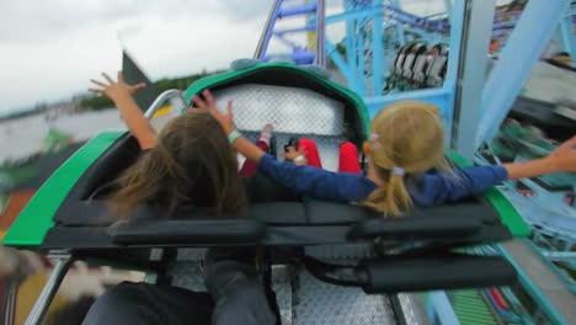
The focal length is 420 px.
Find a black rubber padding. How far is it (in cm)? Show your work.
Pixel: (437, 273)
Endpoints: (367, 276), (515, 270)
Size in pixels = √((515 - 367)² + (276 - 270)²) = 148 px
Actual size ≈ 32.0 cm
Distance = focal length · actual size / size in pixels = 420 · 32.0 / 148 = 90.8 cm
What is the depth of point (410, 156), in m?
1.102
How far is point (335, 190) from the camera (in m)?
1.181
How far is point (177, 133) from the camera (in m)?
0.995
